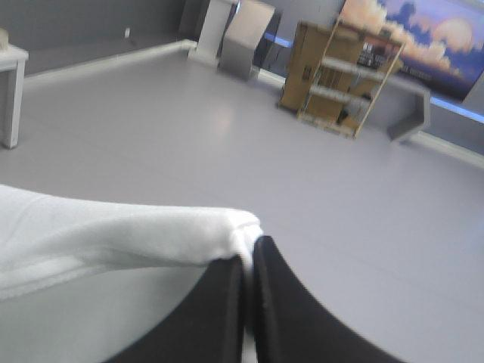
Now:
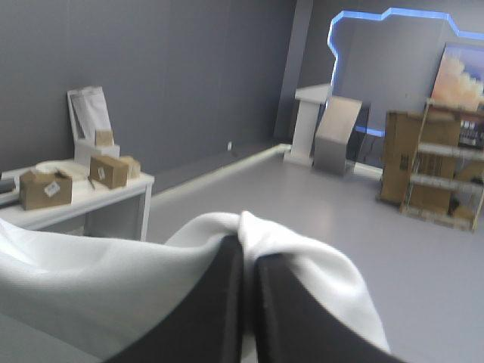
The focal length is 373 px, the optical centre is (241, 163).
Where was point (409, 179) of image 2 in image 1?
[309, 89]
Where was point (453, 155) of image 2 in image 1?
[351, 71]
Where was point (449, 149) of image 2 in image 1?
[349, 66]
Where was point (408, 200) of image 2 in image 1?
[305, 108]
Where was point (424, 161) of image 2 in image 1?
[325, 74]
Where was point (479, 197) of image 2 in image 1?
[366, 111]
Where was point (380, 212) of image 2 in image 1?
[278, 121]
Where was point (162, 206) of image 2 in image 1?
[40, 89]
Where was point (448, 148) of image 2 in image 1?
[348, 65]
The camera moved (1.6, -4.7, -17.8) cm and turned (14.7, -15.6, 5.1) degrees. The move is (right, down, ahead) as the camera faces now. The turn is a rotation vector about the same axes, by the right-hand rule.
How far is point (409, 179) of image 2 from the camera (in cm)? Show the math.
Match in image 1: (309, 89)
Lens distortion: small
With the camera's turn undone = (309, 89) rotated by (-14.7, 15.6, -5.1) degrees = (417, 173)
Parallax in x = 417 - 409 = 8 px, too small to triangulate
Estimated depth ≈ 429.1 cm
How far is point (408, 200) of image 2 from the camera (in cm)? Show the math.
Match in image 1: (305, 108)
Lens distortion: small
With the camera's turn undone = (305, 108) rotated by (-14.7, 15.6, -5.1) degrees = (416, 193)
Parallax in x = 416 - 408 = 8 px, too small to triangulate
Estimated depth ≈ 428.6 cm
